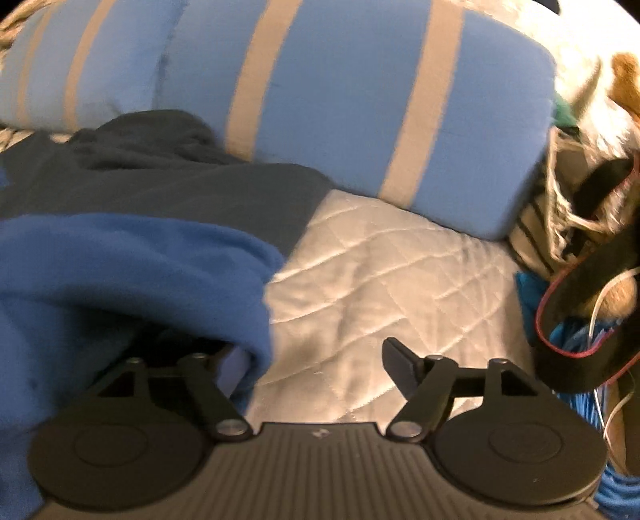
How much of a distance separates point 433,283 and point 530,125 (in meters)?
0.26

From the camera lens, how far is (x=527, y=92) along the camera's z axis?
0.26 m

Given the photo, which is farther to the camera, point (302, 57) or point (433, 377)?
point (302, 57)

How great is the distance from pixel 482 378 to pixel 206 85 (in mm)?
433

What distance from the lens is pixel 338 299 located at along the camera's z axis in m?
0.25

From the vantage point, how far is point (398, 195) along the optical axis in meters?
0.37

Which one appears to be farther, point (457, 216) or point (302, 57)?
point (457, 216)

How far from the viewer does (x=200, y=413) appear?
61mm

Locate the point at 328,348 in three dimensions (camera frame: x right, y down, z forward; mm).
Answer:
(7, 55, 215)

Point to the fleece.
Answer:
(132,272)

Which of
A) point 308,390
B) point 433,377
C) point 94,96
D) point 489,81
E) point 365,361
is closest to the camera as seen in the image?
point 433,377

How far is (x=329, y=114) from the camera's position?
327mm

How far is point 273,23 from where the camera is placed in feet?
0.93

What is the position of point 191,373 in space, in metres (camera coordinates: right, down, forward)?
(-0.038, 0.030, 0.079)

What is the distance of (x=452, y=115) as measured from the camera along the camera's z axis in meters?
0.30

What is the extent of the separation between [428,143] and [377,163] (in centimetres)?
6.9

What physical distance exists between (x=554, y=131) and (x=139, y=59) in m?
0.64

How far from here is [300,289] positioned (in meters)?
0.26
